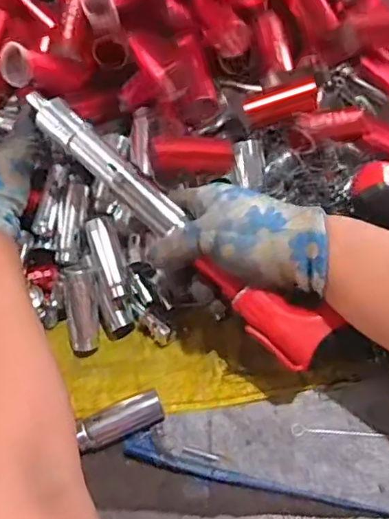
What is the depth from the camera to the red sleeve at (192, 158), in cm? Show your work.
Opposite edges: (152, 155), (234, 155)
True span across the line of sight: about 6.2 cm
Apparent span = 234 - 152 = 82 px
Focal length: about 550 px
Depth = focal length * true span / apparent span = 550 * 6.2 / 82 = 41.6 cm
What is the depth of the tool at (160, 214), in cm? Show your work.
Opposite edges: (25, 97), (328, 336)
True span across the line of sight: about 28.4 cm
Apparent span = sqrt((328 - 25)^2 + (336 - 97)^2) = 386 px
Depth = focal length * true span / apparent span = 550 * 28.4 / 386 = 40.5 cm
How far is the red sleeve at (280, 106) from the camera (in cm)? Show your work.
Opposite edges: (244, 114), (318, 89)
True span across the line of sight: about 6.5 cm
Apparent span = sqrt((318 - 244)^2 + (114 - 89)^2) = 78 px
Depth = focal length * true span / apparent span = 550 * 6.5 / 78 = 45.8 cm
